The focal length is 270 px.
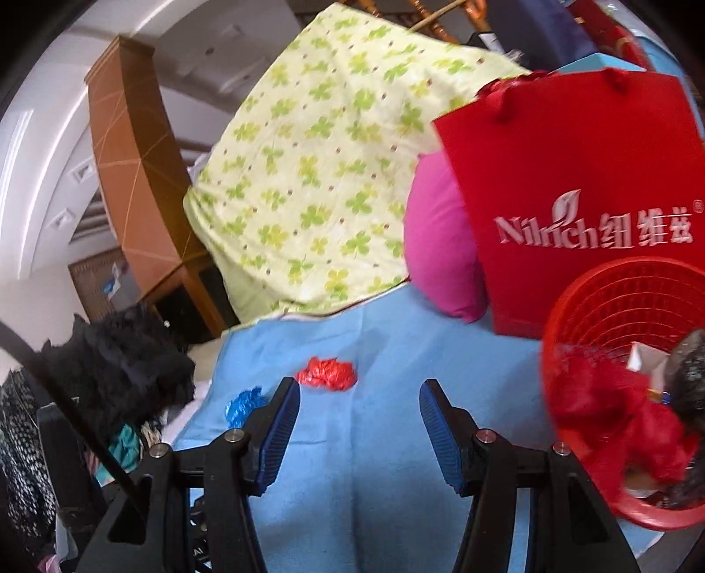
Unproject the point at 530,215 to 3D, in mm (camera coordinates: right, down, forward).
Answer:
(184, -102, 233)

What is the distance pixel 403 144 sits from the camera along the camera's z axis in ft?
2.30

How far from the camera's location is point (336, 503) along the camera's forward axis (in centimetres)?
25.0

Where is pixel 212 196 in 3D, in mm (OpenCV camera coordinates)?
(-682, -541, 1066)

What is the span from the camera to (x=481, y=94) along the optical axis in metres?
0.35

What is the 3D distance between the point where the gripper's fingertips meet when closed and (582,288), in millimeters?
206

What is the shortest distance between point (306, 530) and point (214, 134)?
4.32m

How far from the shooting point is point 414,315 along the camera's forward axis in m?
0.59

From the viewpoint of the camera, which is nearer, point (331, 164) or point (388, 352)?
point (388, 352)

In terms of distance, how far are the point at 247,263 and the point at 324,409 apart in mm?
804

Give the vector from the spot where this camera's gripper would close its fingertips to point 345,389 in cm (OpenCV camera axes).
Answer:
(-2.2, 9.6, 31.7)

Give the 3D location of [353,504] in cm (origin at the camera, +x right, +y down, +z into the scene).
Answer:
(-0.4, 21.1, 24.1)

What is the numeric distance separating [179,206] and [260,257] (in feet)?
1.84

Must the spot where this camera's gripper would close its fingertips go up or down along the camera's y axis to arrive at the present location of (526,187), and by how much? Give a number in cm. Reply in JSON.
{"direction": "up", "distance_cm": 16.2}

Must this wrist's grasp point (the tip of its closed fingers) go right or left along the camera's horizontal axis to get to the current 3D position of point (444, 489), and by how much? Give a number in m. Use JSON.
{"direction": "right", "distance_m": 0.085}

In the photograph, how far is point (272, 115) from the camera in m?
0.93

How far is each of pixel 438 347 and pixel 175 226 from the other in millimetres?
1206

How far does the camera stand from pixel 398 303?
70.7 centimetres

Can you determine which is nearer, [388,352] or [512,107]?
[512,107]

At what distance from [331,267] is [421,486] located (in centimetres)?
86.2

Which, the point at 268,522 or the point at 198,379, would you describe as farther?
the point at 198,379

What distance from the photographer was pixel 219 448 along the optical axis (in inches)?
2.68

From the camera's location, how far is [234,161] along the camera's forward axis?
3.335 ft

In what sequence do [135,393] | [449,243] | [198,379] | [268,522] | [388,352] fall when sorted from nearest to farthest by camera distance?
[268,522] → [449,243] → [388,352] → [135,393] → [198,379]

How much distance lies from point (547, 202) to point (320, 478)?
1.333ft

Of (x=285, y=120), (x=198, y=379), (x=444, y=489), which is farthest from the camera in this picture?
(x=285, y=120)

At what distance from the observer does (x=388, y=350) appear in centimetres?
50.1
